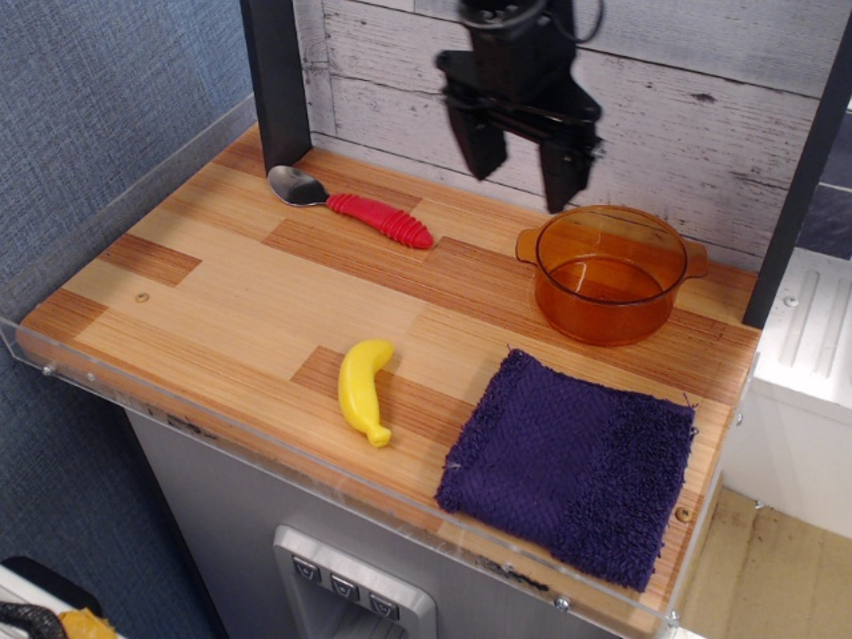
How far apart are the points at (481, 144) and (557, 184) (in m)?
0.061
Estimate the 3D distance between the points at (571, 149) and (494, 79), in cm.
5.0
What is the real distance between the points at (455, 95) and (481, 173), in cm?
5.0
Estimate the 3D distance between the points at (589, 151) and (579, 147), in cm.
0.6
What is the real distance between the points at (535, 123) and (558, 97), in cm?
2.3
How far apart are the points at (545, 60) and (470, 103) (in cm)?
5.4
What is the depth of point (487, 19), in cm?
35.9
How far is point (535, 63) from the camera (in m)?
0.382
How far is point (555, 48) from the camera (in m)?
0.388
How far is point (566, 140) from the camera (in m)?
0.388
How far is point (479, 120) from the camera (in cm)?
43.6
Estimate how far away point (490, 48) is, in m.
0.376
